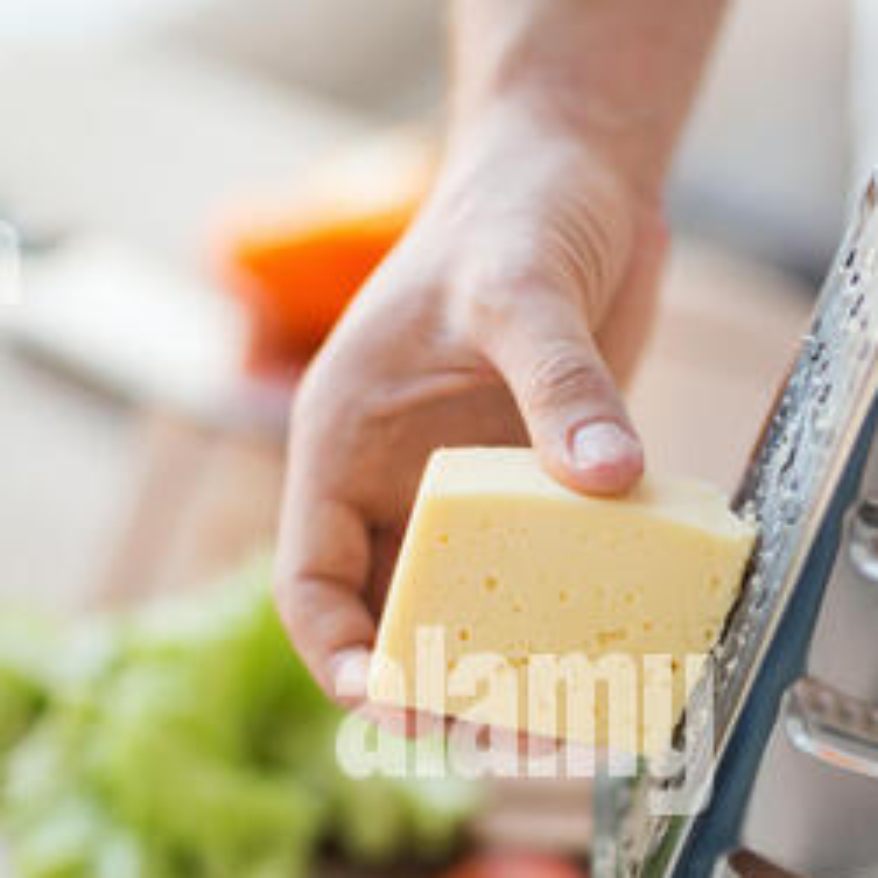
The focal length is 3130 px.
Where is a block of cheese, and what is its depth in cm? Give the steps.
Position in the image: (557, 599)
Edge pixels: (386, 603), (736, 592)
Apparent size = √((736 − 386)² + (603 − 592)²) = 350 px
Real size ≈ 7.8 cm
Distance from the camera = focal length × real size ÷ apparent size = 3130 × 7.8 ÷ 350 = 69.8 cm
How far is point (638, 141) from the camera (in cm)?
87.6
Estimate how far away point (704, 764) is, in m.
0.698
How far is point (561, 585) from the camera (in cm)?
69.4
